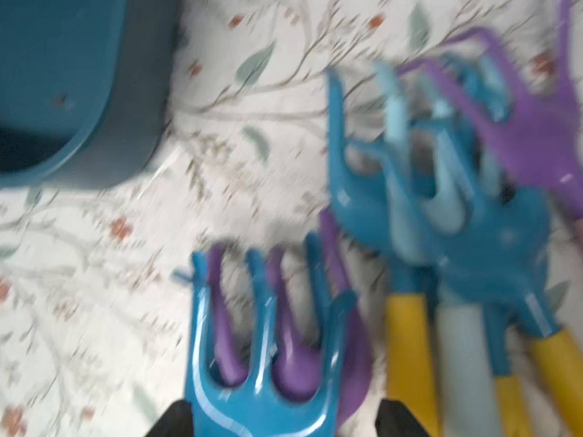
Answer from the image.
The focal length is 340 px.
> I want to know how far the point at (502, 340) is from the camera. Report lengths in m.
Around 0.158 m
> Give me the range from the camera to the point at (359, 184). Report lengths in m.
Around 0.167 m
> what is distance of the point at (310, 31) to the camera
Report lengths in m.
Around 0.218 m
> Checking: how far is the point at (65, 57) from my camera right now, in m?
Around 0.237 m
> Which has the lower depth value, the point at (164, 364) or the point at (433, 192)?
The point at (433, 192)
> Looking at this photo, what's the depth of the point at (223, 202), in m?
Around 0.208 m
